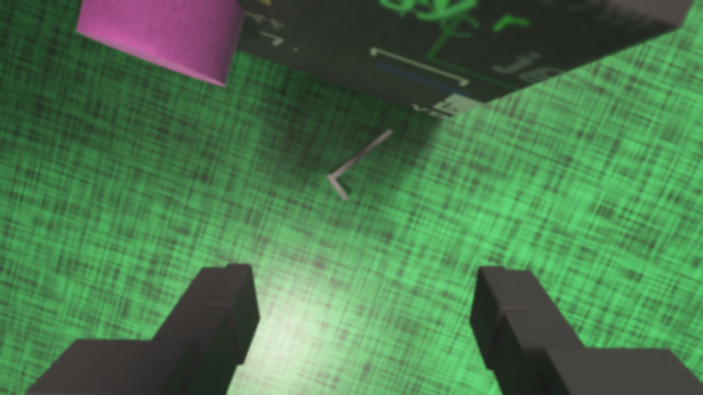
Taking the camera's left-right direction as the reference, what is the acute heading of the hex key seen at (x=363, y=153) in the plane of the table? 38°
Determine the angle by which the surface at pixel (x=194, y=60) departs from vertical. 34°
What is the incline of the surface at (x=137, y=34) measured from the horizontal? 15°
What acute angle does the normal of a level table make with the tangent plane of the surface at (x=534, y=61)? 0°
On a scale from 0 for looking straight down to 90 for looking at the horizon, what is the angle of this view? 8°
